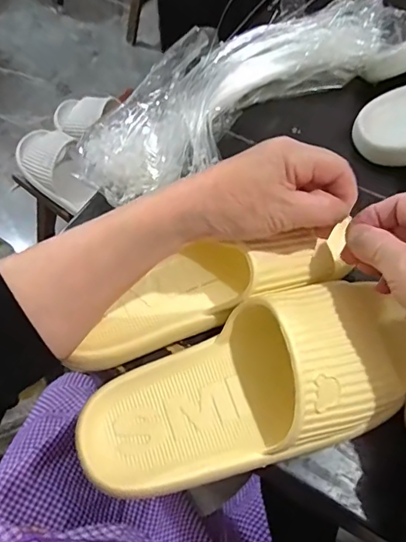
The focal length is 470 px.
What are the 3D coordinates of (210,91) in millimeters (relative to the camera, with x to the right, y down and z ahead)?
(8, -179, 471)

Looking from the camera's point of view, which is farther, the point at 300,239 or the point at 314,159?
the point at 300,239

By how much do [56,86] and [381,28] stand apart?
5.838 feet

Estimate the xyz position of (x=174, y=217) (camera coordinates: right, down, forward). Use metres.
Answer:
(-0.018, -0.033, 0.289)

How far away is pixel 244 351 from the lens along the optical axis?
0.344 meters

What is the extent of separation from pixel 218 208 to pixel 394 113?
0.900 ft

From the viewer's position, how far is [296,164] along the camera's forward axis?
29.7cm

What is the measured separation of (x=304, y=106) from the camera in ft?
1.703

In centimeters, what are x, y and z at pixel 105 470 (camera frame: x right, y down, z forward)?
(-6.2, 12.8, 29.5)

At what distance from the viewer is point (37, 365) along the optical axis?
0.962ft

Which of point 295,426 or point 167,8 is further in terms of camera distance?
point 167,8

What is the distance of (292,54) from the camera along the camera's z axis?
0.517 metres

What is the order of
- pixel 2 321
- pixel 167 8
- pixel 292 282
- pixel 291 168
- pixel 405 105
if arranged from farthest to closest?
pixel 167 8
pixel 405 105
pixel 292 282
pixel 291 168
pixel 2 321

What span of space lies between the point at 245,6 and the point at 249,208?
1.938 feet

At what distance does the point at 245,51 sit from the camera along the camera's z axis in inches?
19.27

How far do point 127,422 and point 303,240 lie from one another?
7.11 inches

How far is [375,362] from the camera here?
314mm

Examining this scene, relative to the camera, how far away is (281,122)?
1.642 feet

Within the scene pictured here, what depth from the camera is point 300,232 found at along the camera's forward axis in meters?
0.346

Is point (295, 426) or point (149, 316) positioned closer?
point (295, 426)

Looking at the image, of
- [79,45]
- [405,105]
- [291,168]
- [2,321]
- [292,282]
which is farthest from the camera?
[79,45]

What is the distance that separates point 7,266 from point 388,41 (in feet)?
1.458

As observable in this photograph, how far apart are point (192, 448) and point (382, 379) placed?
0.134 meters
